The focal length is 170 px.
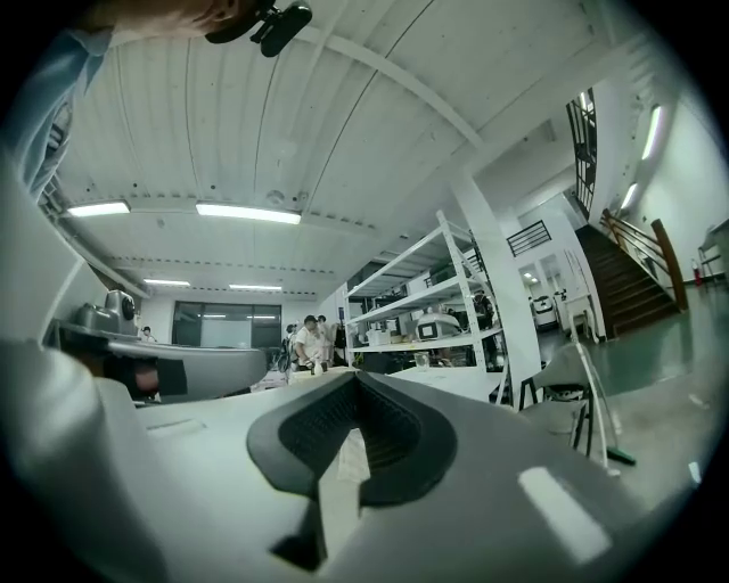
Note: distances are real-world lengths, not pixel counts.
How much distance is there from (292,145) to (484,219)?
1.869 m

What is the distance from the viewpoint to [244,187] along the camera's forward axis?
154.4 centimetres

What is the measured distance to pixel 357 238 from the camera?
9.612 ft

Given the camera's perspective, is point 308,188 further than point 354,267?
No

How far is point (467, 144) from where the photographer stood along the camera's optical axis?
51.34 inches

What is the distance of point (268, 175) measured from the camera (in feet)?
4.928

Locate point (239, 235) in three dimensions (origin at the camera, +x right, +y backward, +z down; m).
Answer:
(-1.931, -2.300, -0.854)

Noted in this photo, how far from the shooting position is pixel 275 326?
497.1cm

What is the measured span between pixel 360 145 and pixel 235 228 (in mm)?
2081

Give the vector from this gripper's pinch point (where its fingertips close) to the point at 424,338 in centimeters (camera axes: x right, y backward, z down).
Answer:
(57.2, -139.3, 40.2)

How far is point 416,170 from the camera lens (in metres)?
1.695

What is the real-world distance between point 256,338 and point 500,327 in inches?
223.74

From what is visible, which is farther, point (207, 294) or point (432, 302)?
point (207, 294)

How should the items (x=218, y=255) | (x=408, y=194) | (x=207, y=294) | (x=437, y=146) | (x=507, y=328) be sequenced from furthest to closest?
(x=207, y=294) > (x=218, y=255) > (x=408, y=194) > (x=437, y=146) > (x=507, y=328)

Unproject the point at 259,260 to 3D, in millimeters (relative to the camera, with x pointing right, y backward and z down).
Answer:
(-2060, -3095, -582)

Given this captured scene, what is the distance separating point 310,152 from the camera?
1.355 meters

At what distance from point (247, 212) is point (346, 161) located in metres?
1.153

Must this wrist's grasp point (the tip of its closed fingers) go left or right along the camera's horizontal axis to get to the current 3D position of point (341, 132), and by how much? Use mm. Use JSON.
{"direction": "left", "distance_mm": 188}

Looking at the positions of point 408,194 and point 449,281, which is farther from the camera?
point 408,194

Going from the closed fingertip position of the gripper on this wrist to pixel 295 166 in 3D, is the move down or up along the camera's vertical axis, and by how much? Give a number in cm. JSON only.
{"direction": "up", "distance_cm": 131.5}

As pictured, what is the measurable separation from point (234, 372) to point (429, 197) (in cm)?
231.3

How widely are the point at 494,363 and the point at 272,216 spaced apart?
361.5 cm

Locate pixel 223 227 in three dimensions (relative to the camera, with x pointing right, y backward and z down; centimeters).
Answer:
(-205.3, -205.3, -92.1)

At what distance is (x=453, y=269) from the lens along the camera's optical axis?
1.297m

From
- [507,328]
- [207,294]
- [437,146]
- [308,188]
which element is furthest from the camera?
[207,294]

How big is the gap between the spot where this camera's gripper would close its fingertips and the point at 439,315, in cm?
147.4

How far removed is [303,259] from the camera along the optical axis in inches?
131.48
